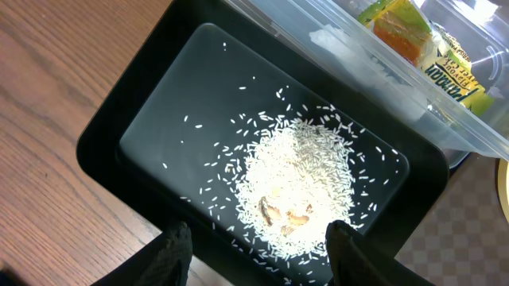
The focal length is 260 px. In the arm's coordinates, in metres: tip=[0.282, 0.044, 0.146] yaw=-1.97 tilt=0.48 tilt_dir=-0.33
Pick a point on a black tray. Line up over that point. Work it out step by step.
Black tray: pixel (207, 64)
Where the gripper would land: (260, 183)
Gap right in the picture ≈ -0.054 m
Gap up in the picture ≈ 0.114 m
Picture right, in the arm's axes = (cos(yaw), sin(yaw)) = (cos(-1.97), sin(-1.97)) = (-0.389, -0.921)
Picture up, in the arm's axes = (-sin(yaw), cos(yaw)) = (0.921, -0.389)
Move = gap right × picture right + gap up × picture up = -0.054 × (-0.389, -0.921) + 0.114 × (0.921, -0.389) = (0.126, 0.005) m
New position = tip + move = (0.282, 0.044) + (0.126, 0.005) = (0.408, 0.049) m
Distance to move = √(0.126² + 0.005²) = 0.126 m
Lined up already (within 0.02 m)? 0.126 ≥ 0.02, so no
